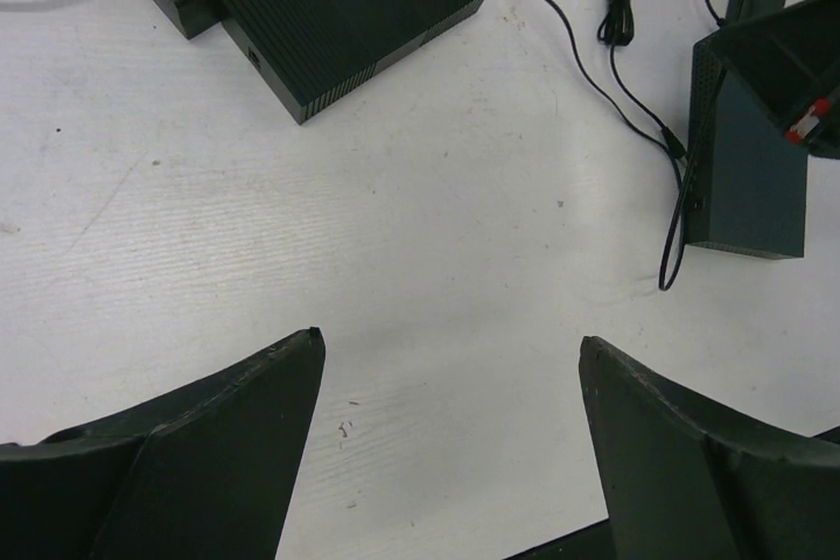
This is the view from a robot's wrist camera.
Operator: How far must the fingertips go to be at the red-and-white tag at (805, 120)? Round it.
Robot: The gap is 0.19m.
